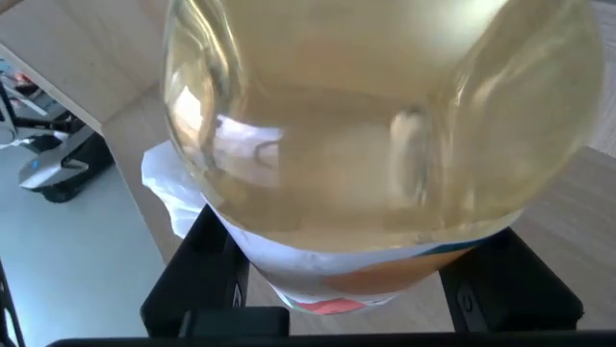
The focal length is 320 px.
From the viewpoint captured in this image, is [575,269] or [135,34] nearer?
[575,269]

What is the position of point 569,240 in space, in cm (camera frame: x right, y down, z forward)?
(25.0, 6.6, 29.6)

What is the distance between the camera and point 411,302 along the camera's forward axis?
29.6 centimetres

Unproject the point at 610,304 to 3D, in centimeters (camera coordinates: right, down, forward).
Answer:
(25.4, 11.2, 26.1)

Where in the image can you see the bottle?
(375, 135)

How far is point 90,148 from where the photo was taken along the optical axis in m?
1.585

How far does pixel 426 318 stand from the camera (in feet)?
0.935

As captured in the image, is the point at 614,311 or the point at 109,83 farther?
the point at 109,83

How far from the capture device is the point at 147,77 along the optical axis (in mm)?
709

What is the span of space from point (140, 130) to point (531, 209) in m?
0.672

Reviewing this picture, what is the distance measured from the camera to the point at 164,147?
46.3 cm

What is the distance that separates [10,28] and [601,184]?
0.872 meters

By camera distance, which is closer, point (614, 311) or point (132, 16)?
point (614, 311)

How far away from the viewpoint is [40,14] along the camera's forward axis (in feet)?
1.781

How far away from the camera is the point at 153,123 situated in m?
0.644

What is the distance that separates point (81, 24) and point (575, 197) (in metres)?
0.803

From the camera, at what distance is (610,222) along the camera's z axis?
0.974 feet

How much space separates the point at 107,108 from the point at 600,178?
33.54 inches
